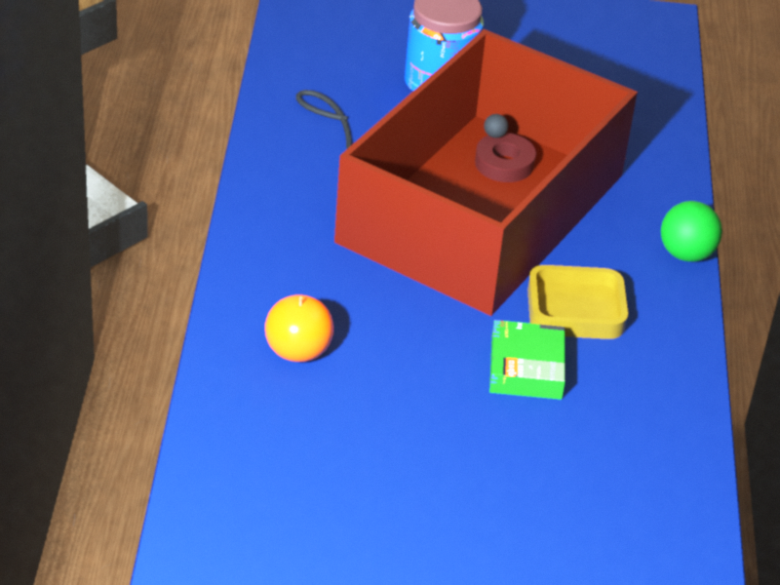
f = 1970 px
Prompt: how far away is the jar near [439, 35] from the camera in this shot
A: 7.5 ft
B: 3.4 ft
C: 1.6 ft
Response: A

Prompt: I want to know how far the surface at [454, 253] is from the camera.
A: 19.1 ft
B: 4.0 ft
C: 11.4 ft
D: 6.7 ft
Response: D

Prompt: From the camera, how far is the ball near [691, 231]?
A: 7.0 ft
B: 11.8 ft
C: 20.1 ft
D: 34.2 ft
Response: A

